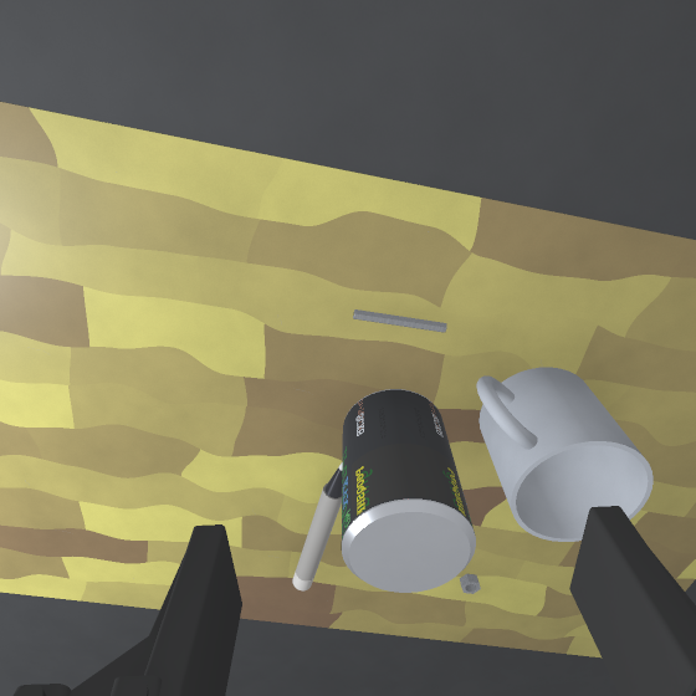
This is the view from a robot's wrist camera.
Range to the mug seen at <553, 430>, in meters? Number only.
0.278
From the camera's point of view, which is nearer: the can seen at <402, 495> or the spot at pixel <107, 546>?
can seen at <402, 495>
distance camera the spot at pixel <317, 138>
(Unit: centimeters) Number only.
26.2
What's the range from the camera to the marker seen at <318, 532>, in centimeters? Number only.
38.7
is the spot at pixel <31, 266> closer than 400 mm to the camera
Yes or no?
Yes
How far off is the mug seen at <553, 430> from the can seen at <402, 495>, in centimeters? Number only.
10.0
